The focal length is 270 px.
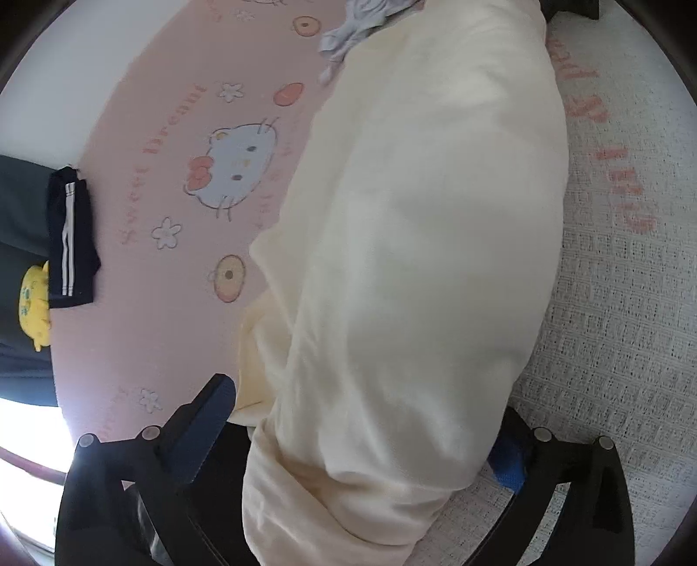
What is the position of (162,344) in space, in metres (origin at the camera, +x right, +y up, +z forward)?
(-0.338, -0.092, 0.407)

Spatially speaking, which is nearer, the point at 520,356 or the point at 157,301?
the point at 520,356

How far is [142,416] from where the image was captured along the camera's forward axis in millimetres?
439

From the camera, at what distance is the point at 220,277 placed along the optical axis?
0.366 metres

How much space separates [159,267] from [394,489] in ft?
1.579

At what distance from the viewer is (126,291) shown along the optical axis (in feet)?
1.271

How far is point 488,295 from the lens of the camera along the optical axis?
7.2cm

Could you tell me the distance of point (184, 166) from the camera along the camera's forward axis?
1.151 ft

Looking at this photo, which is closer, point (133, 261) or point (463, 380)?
point (463, 380)

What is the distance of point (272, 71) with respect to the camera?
0.325 meters

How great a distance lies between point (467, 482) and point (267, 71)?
0.540m

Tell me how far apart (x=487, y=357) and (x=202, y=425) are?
9.5 centimetres

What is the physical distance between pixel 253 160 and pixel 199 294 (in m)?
0.222

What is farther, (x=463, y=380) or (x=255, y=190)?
(x=255, y=190)

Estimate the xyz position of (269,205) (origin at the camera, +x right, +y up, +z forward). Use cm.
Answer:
(-10.1, 11.9, 33.5)

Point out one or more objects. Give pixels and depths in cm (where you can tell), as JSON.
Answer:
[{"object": "pink blanket", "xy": [174, 183], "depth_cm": 35.6}, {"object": "cream garment", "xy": [414, 270]}]

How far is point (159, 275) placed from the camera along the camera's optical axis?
15.42 inches

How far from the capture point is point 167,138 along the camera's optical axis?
1.076 ft
